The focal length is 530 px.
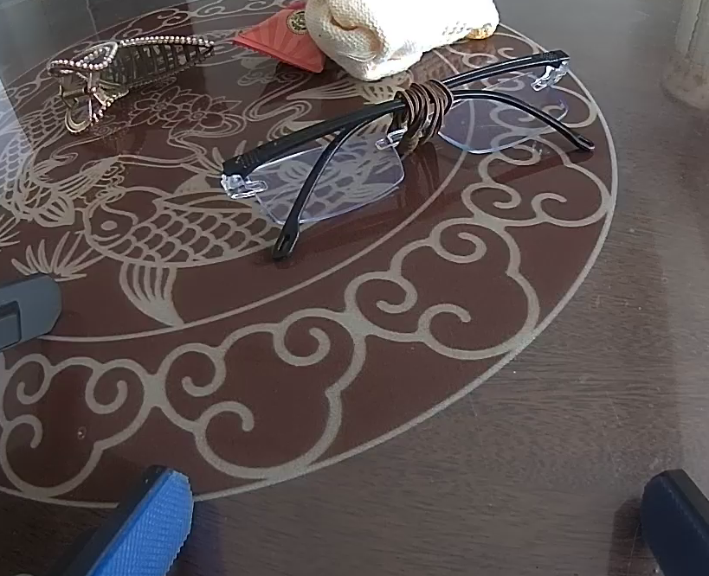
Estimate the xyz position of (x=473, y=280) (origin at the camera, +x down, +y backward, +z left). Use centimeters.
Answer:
(-0.2, -14.2, -3.2)

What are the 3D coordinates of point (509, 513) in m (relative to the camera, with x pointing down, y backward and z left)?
(0.046, -0.100, -0.031)

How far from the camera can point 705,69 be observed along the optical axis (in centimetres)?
23.7

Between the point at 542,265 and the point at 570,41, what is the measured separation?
180mm

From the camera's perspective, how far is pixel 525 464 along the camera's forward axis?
10.6cm

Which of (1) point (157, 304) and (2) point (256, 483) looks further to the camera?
(1) point (157, 304)

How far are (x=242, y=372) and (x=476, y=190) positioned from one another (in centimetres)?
9.3

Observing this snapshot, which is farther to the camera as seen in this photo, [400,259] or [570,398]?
[400,259]

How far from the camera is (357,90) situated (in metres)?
0.215

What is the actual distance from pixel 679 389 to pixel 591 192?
0.077 m

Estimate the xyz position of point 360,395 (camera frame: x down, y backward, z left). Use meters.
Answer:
(0.025, -0.121, -0.001)

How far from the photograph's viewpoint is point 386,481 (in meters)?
0.107

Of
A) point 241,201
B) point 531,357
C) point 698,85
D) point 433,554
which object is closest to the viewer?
point 433,554

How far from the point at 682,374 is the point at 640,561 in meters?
0.052

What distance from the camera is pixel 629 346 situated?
0.124m

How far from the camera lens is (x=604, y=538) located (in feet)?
0.308

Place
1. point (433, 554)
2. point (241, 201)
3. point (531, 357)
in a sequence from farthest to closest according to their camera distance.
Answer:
point (241, 201)
point (531, 357)
point (433, 554)

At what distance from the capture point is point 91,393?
0.408 feet

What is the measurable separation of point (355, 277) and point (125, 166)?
11.2 centimetres

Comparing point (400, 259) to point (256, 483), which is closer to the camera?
point (256, 483)

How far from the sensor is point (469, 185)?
168 millimetres

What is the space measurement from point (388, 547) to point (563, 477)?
0.041 meters

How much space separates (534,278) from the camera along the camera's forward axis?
141 millimetres
